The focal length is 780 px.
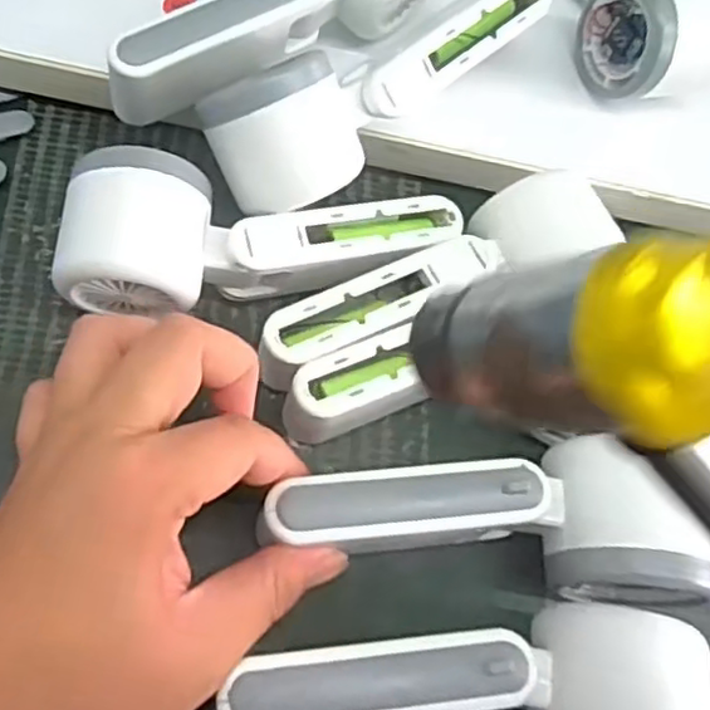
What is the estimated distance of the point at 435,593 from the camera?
32.8cm

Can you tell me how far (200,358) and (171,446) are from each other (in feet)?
0.100

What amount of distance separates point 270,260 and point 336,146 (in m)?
0.057

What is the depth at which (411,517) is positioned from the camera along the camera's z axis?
0.293 meters

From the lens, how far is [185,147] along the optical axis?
0.315 metres

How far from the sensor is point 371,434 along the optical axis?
1.118 feet

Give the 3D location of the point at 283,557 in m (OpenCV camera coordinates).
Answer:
(-0.027, 0.066, 0.276)

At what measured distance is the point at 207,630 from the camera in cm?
25.4

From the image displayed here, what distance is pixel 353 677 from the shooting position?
269 mm

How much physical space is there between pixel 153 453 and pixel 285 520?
0.205ft

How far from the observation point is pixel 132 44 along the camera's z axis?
29.1cm

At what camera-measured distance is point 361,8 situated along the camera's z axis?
0.338 m

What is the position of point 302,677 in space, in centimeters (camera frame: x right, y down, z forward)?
(-1.9, 10.0, 26.5)

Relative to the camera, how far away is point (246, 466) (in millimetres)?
261

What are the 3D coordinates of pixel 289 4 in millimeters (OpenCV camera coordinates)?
(-29, -151, 315)
